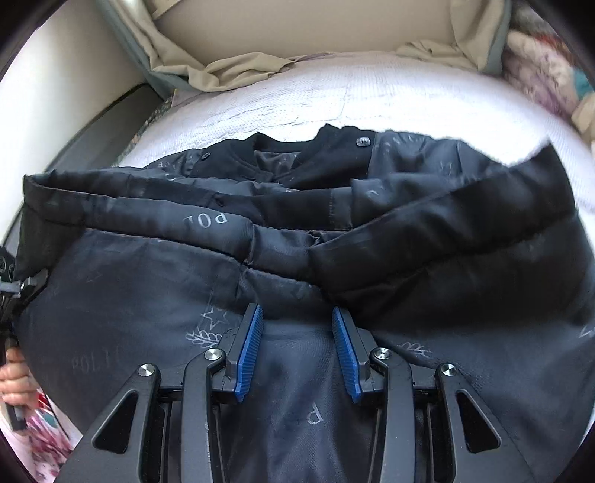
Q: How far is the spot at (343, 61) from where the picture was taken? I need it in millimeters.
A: 481 mm
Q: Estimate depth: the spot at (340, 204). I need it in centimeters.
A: 13.7 cm
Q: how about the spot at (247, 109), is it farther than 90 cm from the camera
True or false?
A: false
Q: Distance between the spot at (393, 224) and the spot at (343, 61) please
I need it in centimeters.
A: 68.0 cm
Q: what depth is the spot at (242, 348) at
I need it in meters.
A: 0.081 m
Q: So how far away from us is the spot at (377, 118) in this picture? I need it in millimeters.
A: 270 mm
